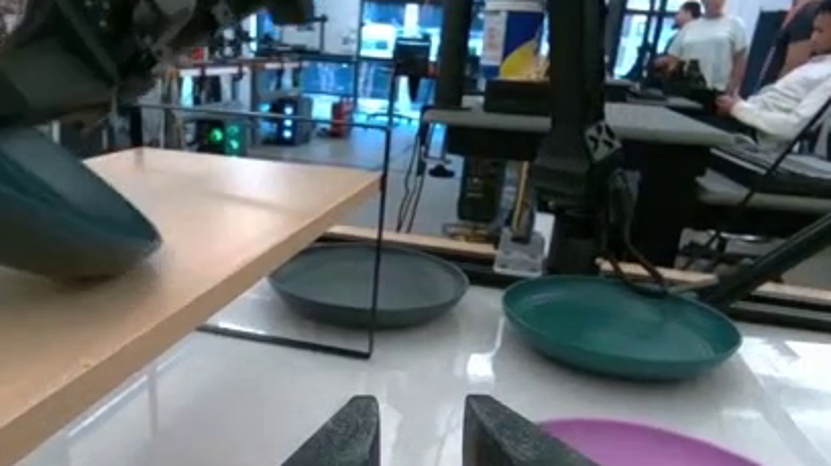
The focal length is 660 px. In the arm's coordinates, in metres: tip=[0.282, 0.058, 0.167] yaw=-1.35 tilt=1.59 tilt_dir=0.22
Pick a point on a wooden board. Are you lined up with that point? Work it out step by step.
Wooden board: pixel (212, 214)
Where the gripper would land if lowered vertically: below the image
Gap right in the image ≈ -0.089 m
Gap up in the image ≈ 0.249 m
Image right, in the arm's axes = (cos(yaw), sin(yaw)) = (cos(-1.35), sin(-1.35)) = (0.219, -0.976)
Image up, in the arm's axes = (-sin(yaw), cos(yaw)) = (0.976, 0.219)
Move = gap right × image right + gap up × image up = -0.089 × (0.219, -0.976) + 0.249 × (0.976, 0.219) = (0.224, 0.141) m
New position = tip + move = (0.282, 0.058) + (0.224, 0.141) = (0.506, 0.199) m
Distance to move = √(0.224² + 0.141²) = 0.265 m
Lined up (within 0.02 m)? 0.265 ≥ 0.02, so no
